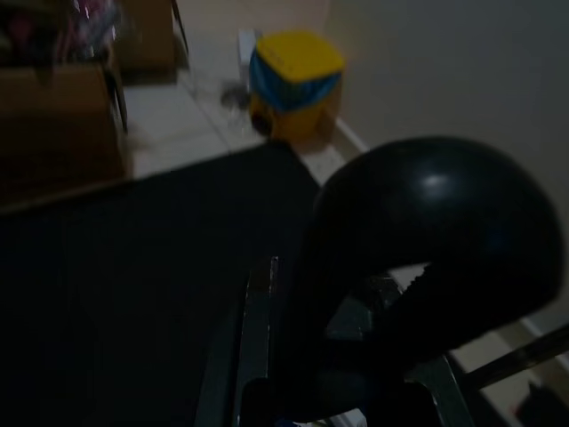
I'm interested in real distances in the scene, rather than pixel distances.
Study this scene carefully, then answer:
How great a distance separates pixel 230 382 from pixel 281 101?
3.394ft

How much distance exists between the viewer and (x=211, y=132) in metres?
1.139

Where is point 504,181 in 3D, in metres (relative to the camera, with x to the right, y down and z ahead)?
(0.028, -0.004, 0.048)

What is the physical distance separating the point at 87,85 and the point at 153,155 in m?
0.316

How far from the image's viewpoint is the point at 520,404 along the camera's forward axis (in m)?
0.834

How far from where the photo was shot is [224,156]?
1092 mm

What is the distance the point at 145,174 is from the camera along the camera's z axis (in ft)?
3.233

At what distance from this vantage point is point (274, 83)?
3.331 ft

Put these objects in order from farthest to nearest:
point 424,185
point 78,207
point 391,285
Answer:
point 78,207, point 391,285, point 424,185

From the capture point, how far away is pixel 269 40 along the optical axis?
1.043 meters

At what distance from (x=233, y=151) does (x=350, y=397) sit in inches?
42.58

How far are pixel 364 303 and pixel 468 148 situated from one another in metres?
0.041

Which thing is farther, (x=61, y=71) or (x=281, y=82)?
(x=281, y=82)

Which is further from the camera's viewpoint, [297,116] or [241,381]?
[297,116]

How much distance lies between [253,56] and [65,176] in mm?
597

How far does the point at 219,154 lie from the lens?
1.090 metres

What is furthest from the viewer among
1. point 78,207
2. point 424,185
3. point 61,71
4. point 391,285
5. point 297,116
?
point 297,116

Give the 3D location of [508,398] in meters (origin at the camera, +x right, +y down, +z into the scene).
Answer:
(0.511, 0.432, 0.838)

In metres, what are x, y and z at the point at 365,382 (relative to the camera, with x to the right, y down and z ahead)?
(0.014, 0.031, 0.066)

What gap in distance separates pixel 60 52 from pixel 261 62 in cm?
49.2

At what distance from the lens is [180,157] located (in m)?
1.051

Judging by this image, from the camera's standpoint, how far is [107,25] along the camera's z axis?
0.787 meters

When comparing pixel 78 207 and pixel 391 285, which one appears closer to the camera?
pixel 391 285
